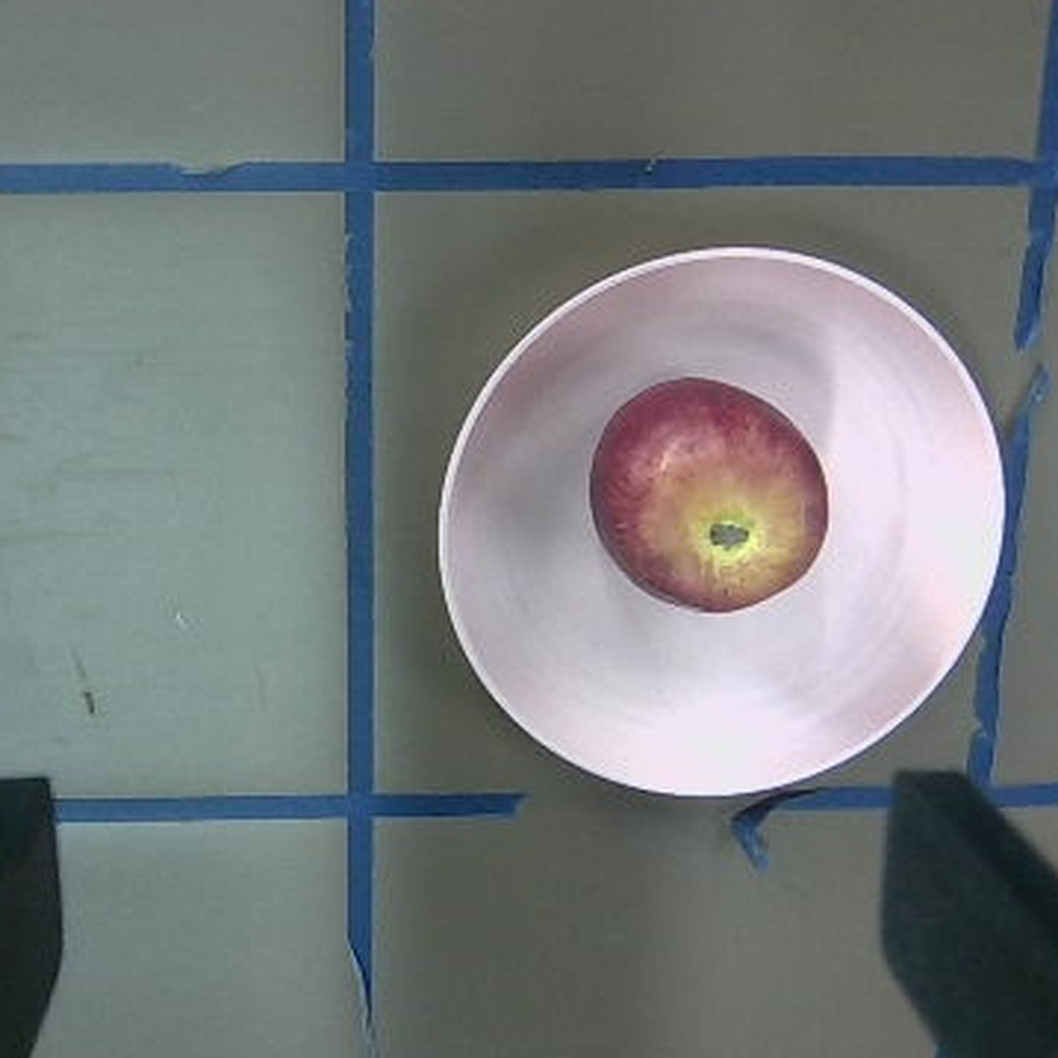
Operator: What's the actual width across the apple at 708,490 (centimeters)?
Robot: 7.7 centimeters.
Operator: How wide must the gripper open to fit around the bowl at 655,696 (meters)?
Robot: 0.196 meters.
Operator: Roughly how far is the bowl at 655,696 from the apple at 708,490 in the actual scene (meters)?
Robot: 0.117 meters.
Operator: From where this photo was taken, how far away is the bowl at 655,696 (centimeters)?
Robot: 51.2 centimeters.
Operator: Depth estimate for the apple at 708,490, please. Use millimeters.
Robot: 424 millimeters.
